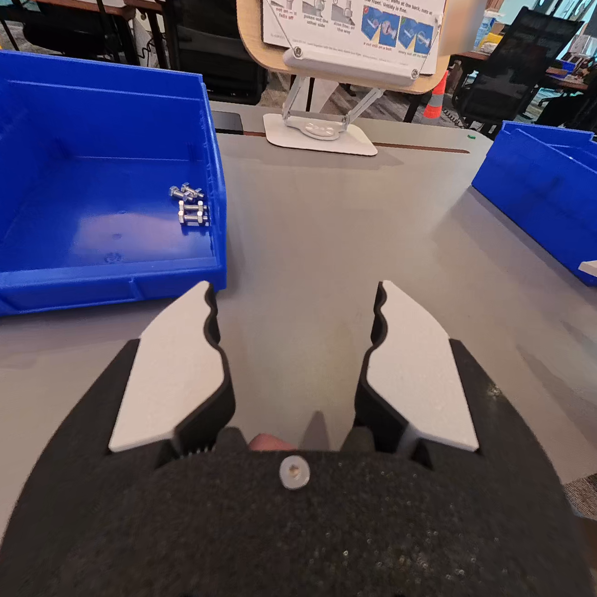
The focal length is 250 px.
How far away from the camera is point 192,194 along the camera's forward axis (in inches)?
12.00

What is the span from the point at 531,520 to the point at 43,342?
0.884 ft

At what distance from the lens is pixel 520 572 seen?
3.8 cm

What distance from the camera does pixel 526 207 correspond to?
387 mm

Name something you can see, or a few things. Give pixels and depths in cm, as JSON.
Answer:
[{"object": "white stand", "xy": [320, 135], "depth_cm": 50.3}, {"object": "instruction sheet", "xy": [349, 29], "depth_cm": 35.8}, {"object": "grey table", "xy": [307, 226], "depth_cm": 32.3}]

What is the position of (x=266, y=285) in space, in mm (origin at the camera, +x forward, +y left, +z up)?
(251, 32, 13)

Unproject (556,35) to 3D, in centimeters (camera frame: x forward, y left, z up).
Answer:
(179.5, -184.9, 188.4)

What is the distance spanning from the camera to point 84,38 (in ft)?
5.406

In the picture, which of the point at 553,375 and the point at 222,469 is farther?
the point at 553,375

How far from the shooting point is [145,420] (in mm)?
62

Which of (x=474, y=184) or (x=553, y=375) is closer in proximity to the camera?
(x=553, y=375)

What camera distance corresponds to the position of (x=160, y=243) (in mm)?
262

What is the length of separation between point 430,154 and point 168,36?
1.656 m

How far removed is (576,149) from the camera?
1.528 ft

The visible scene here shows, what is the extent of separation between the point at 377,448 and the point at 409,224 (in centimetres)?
35.0

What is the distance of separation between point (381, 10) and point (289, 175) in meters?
0.258

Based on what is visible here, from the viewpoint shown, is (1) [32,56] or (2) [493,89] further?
(2) [493,89]

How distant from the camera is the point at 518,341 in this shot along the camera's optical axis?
25.5cm
